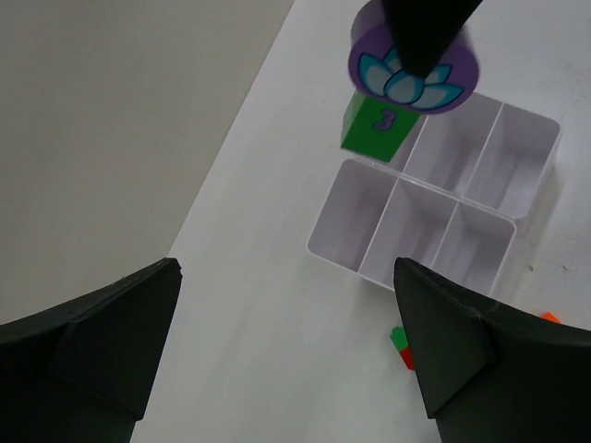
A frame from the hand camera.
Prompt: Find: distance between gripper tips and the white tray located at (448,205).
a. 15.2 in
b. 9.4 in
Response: b

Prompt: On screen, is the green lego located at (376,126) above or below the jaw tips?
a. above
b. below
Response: a

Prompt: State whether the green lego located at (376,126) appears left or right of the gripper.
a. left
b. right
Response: b

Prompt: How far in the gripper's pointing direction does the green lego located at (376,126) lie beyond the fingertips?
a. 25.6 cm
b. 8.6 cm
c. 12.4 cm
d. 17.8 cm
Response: b

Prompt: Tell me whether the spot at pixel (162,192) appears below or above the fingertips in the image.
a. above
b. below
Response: a

